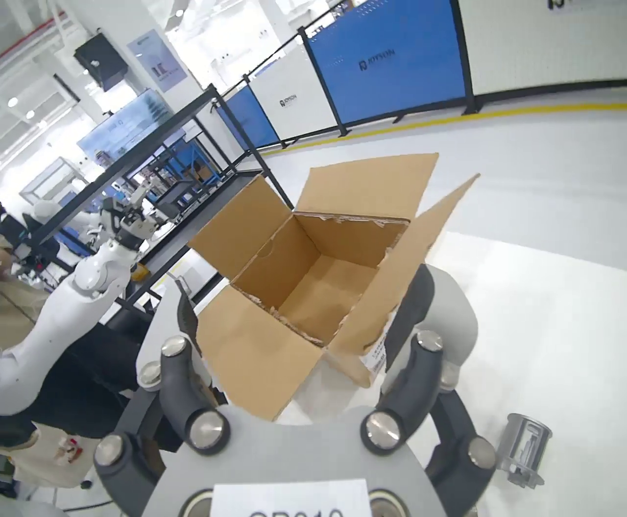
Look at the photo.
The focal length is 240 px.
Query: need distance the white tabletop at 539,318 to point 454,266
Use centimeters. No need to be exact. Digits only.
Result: 15
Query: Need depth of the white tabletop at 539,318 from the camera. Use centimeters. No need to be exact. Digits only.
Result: 32
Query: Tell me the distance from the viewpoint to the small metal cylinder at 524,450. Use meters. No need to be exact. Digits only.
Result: 0.23
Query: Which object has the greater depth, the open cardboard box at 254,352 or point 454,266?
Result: point 454,266
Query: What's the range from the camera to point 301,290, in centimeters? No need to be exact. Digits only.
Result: 61
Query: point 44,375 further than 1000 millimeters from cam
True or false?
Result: False.
